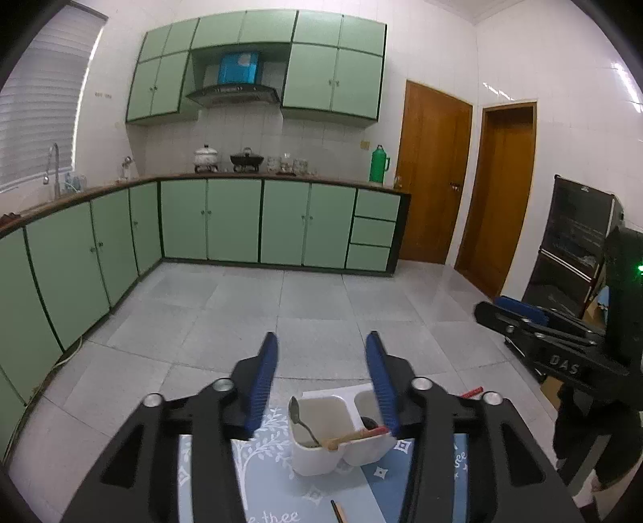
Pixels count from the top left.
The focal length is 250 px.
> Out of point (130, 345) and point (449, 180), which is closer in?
point (130, 345)
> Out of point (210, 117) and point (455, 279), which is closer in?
point (210, 117)
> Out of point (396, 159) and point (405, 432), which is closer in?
point (405, 432)
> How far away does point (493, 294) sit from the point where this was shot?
2.06 m
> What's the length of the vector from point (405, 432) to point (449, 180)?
2.96 m
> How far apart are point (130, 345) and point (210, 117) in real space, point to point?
2.17 m
